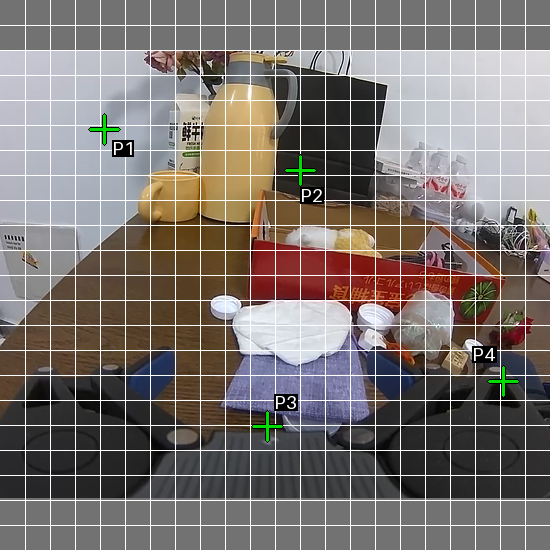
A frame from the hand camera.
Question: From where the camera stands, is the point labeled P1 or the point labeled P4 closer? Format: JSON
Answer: {"result": "point labeled P4"}

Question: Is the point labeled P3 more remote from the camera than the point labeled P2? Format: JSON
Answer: {"result": false}

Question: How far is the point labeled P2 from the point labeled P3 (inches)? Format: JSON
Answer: {"result_in": 21.7}

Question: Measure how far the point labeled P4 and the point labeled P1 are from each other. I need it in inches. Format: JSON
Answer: {"result_in": 35.9}

